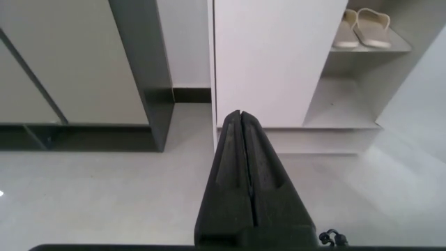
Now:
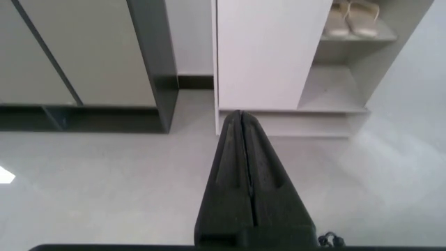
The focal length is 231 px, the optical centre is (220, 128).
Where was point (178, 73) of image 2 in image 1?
[173, 85]
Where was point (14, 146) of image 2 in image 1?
out of view
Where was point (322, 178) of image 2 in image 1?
[331, 200]
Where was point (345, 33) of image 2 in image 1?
[355, 43]
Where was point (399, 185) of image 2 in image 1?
[417, 209]
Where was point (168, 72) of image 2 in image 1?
[161, 84]
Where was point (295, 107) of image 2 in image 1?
[301, 123]
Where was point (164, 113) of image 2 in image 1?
[158, 129]
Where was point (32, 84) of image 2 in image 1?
[11, 101]
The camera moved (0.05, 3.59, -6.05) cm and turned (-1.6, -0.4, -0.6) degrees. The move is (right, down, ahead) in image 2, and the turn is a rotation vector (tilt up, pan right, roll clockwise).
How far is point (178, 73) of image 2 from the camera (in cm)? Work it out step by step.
In image 1: (173, 85)
Lens distortion: small
With the camera's turn undone = (173, 85) rotated by (1.6, 0.4, 0.6) degrees = (175, 78)
Parallax in y = 78 − 73 = 5 px, too small to triangulate
Depth by eye ≈ 93.8 cm
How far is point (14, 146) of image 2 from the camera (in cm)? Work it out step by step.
In image 1: out of view, so can't triangulate
Depth by eye ≈ 80.1 cm
